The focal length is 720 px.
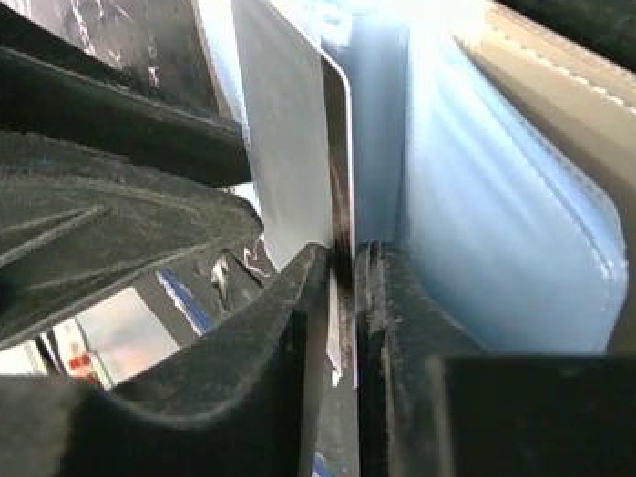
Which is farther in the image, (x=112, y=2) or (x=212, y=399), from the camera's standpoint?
(x=112, y=2)

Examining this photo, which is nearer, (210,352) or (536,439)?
(536,439)

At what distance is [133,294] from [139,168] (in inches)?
12.53

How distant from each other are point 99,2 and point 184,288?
14.0 centimetres

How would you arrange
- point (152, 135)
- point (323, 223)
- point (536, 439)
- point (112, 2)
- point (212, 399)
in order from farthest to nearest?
point (112, 2), point (152, 135), point (323, 223), point (212, 399), point (536, 439)

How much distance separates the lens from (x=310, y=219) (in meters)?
0.163

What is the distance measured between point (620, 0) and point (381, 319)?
0.053m

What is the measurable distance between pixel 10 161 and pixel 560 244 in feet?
0.368

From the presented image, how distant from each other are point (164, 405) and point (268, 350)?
0.068 ft

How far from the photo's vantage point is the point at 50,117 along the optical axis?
0.180 m

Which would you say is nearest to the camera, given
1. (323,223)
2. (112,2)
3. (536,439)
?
(536,439)

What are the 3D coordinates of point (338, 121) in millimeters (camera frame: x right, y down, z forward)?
(4, -22, 133)

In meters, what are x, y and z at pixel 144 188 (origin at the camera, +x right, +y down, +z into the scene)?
(-0.038, -0.011, 0.163)

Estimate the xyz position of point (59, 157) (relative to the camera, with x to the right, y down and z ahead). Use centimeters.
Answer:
(-5.6, -1.8, 15.9)

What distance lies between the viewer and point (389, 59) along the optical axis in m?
0.125

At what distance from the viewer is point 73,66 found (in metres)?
0.174

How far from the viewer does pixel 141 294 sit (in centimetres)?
45.1

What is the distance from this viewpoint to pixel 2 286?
0.188 m

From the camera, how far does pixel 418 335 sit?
91 millimetres

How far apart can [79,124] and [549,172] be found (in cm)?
12.3

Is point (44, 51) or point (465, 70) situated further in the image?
point (44, 51)

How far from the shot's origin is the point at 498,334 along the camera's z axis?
0.130 m

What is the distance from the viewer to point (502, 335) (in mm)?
129
